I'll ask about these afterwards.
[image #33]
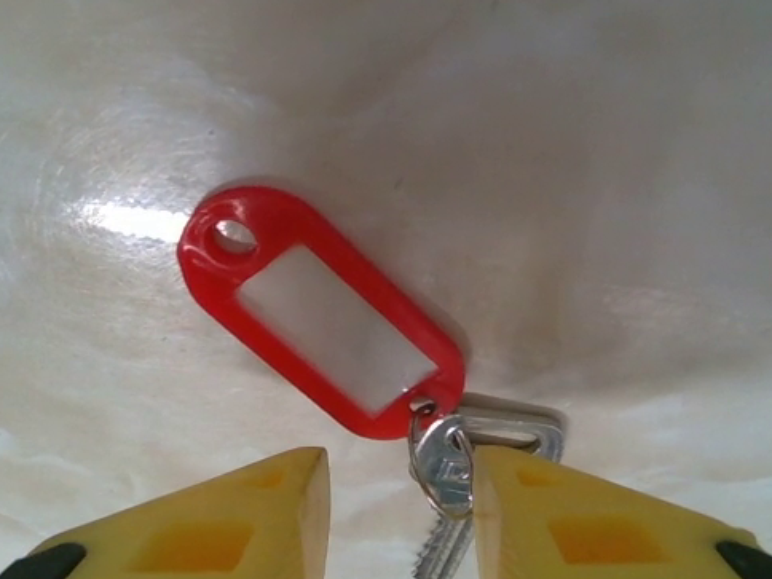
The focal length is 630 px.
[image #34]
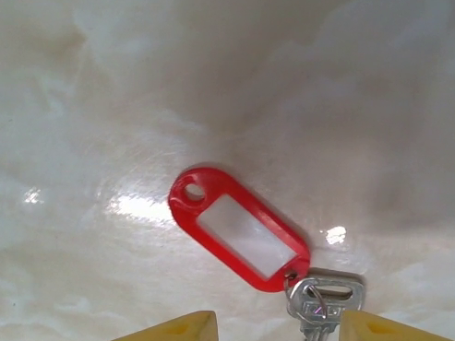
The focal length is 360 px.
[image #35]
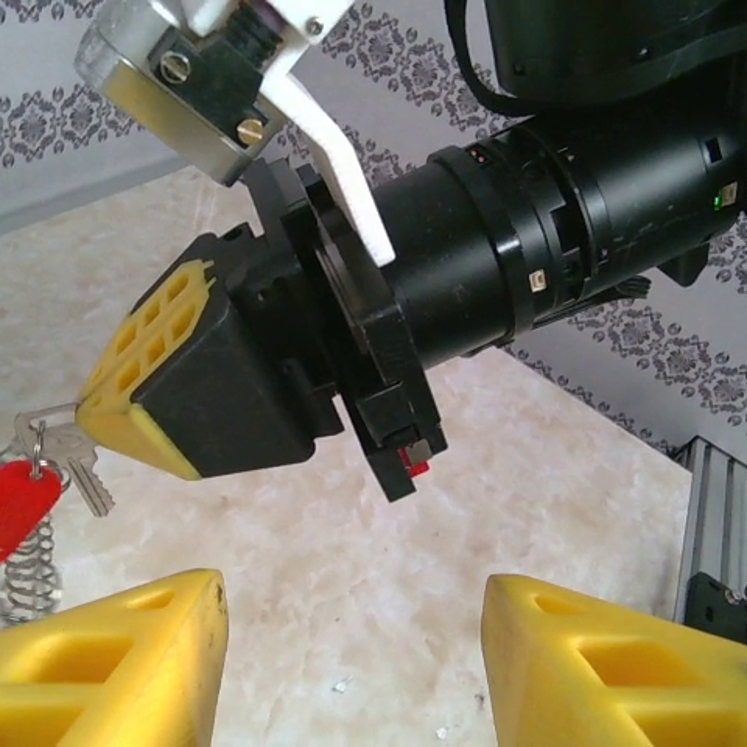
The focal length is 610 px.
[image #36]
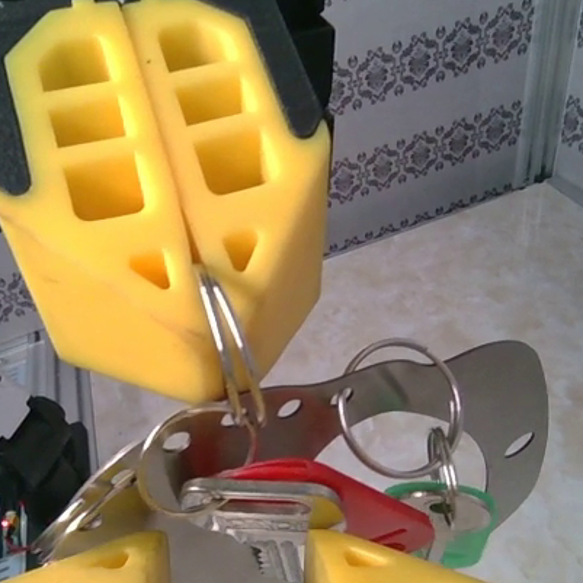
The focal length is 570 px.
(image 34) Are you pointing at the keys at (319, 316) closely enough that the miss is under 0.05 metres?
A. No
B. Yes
B. Yes
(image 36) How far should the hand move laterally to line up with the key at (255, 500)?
right by 0.003 metres
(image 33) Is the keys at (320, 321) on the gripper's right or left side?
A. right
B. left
B. left
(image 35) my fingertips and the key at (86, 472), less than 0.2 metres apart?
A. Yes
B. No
A. Yes
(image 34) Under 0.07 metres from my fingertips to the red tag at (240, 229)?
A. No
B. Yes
B. Yes
